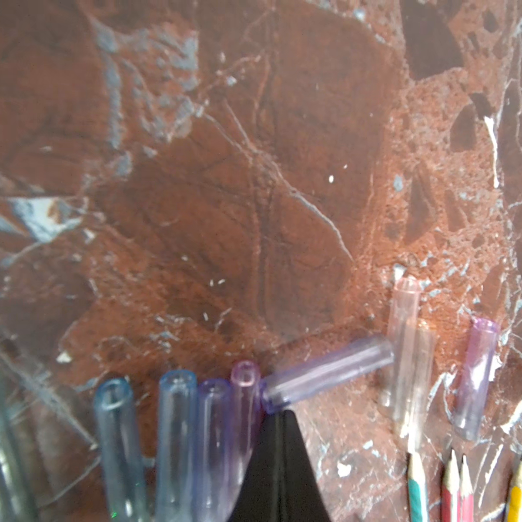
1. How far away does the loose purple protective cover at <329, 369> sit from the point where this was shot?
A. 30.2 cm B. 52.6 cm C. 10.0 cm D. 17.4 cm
C.
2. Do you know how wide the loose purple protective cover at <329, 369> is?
1.0 cm
